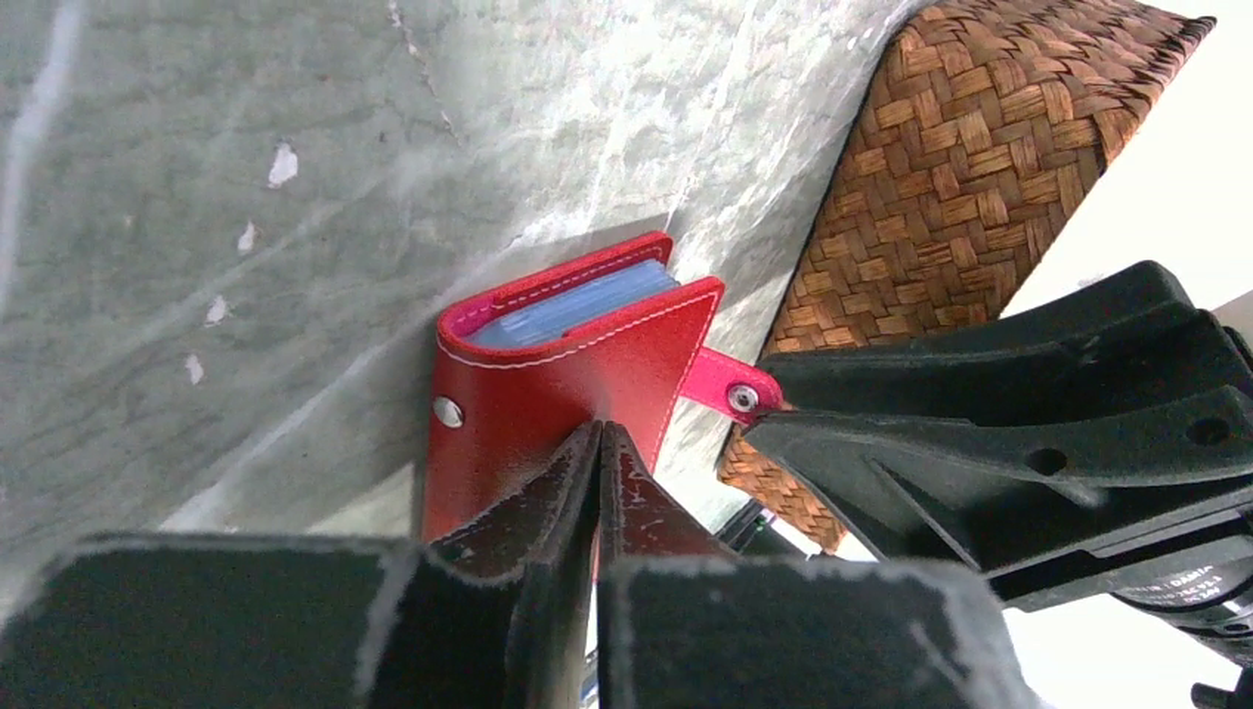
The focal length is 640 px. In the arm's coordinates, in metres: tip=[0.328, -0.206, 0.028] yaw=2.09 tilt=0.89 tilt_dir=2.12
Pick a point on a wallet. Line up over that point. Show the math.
Wallet: at (606, 372)
Spot straight below the gripper: (535, 388)
Error right in the image ≈ 0.003 m
Error up in the image ≈ 0.019 m
Image right, in the arm's axes = (cos(yaw), sin(yaw)) = (cos(2.09), sin(2.09)) = (-0.496, 0.868)
Image up, in the arm's axes = (-sin(yaw), cos(yaw)) = (-0.868, -0.496)
Move = error right · image right + error up · image up = 0.003 · (-0.496, 0.868) + 0.019 · (-0.868, -0.496) = (-0.018, -0.007) m
New position = tip + move = (0.328, -0.206) + (-0.018, -0.007) = (0.310, -0.213) m
Distance to move = √((-0.018)² + (-0.007)²) = 0.019 m
Already lined up (within 0.02 m)? 0.019 < 0.02, so yes
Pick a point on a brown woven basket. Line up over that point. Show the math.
Brown woven basket: at (1020, 81)
Spot straight below the gripper: (535, 388)
Error right in the image ≈ 0.165 m
Error up in the image ≈ 0.032 m
Image right, in the arm's axes = (cos(yaw), sin(yaw)) = (cos(2.09), sin(2.09)) = (-0.496, 0.868)
Image up, in the arm's axes = (-sin(yaw), cos(yaw)) = (-0.868, -0.496)
Move = error right · image right + error up · image up = 0.165 · (-0.496, 0.868) + 0.032 · (-0.868, -0.496) = (-0.110, 0.127) m
New position = tip + move = (0.328, -0.206) + (-0.110, 0.127) = (0.218, -0.079) m
Distance to move = √((-0.110)² + 0.127²) = 0.168 m
Already lined up (within 0.02 m)? 0.168 ≥ 0.02, so no
